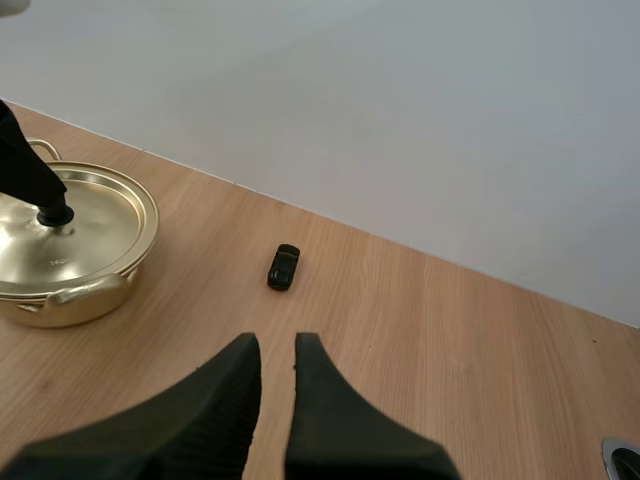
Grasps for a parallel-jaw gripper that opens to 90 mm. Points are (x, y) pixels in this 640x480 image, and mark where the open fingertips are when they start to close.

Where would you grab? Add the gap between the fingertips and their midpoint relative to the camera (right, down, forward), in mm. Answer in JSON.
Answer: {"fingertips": [[263, 263], [303, 275]], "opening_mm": 48, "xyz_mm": [-45, 30, 453]}

